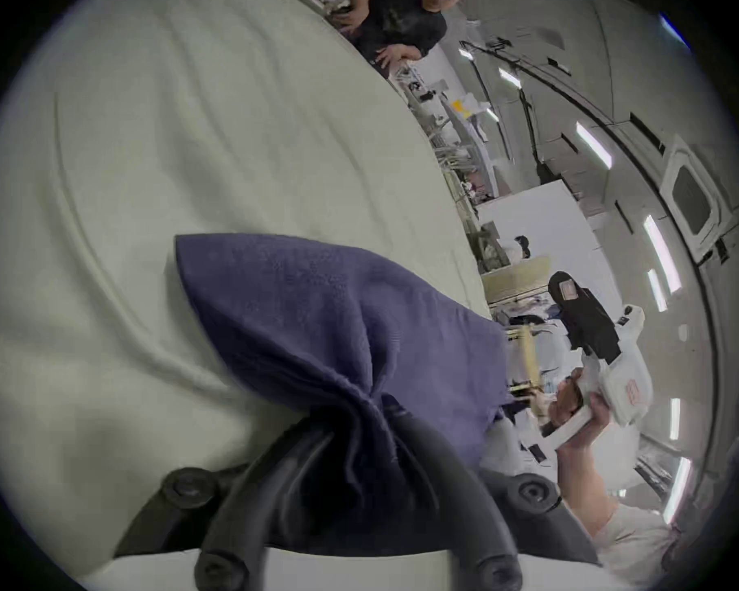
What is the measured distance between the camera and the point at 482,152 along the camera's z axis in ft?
2.717

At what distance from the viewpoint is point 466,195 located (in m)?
3.777

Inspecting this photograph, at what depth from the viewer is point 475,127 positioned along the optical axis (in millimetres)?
894

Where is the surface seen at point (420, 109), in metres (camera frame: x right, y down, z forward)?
(2.215, -7.845, 7.603)

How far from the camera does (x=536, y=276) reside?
286.3 cm

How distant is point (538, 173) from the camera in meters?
5.581

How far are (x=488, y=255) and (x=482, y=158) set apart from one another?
250.6 centimetres

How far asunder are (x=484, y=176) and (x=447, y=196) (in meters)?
0.496

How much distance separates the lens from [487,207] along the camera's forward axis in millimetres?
5299

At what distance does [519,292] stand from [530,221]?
2.632 m

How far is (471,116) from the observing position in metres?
0.890

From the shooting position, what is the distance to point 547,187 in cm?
431.5

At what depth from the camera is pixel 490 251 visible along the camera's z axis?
3.042m

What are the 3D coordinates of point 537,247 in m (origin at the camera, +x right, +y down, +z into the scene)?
(3.713, -1.068, 4.189)

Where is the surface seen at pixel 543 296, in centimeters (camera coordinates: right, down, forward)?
(258.1, -0.5, 283.1)
